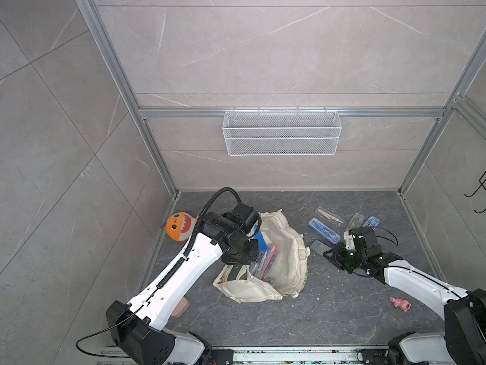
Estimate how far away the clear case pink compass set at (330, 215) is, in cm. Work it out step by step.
Real size ≈ 14.3 cm
Edges: (315, 208), (344, 222)
Size in pixels = √((344 - 315)² + (222 - 208)²) = 32 px
Focal length ≈ 240 px
Distance from the camera = focal length × real size / size in pixels = 240 × 14.3 / 32 = 107.2 cm
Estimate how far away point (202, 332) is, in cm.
81.3
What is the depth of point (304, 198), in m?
1.206
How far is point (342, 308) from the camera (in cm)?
86.4
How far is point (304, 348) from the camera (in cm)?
78.1
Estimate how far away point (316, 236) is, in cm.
106.1
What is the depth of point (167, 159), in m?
1.126
